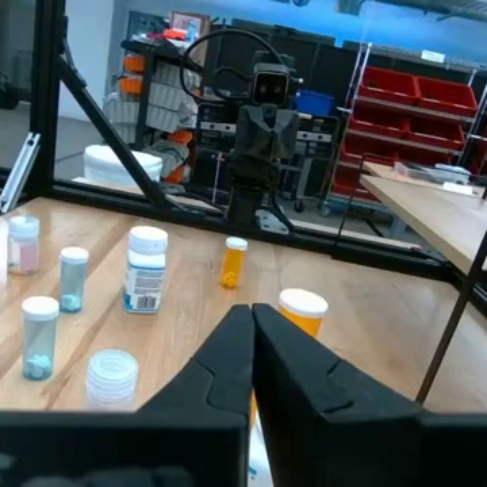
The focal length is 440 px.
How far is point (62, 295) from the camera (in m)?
0.432
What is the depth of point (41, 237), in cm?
59.8
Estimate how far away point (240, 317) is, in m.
0.096
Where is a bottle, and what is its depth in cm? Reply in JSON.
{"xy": [148, 238], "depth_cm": 43.6}
